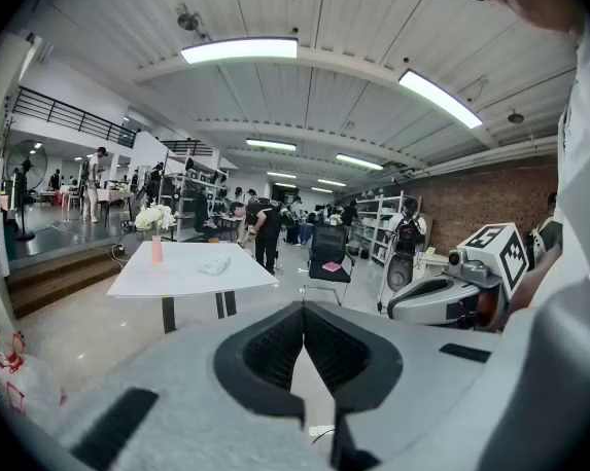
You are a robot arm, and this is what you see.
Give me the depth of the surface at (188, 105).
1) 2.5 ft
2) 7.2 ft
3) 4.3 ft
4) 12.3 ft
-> 2
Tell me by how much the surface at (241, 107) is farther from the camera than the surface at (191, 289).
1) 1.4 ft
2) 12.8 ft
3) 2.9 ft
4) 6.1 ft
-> 4
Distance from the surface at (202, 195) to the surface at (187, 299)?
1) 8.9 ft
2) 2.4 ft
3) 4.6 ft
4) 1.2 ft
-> 1
